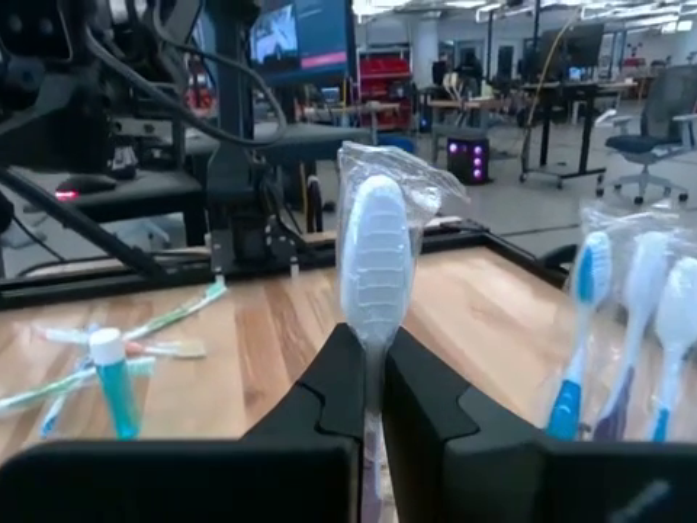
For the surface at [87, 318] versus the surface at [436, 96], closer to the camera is the surface at [87, 318].
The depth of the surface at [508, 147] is 5.37 meters.
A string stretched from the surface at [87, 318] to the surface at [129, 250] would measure 0.11 meters.
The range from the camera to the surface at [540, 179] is 5.20 meters.
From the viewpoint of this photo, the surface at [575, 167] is 4.96 meters away.
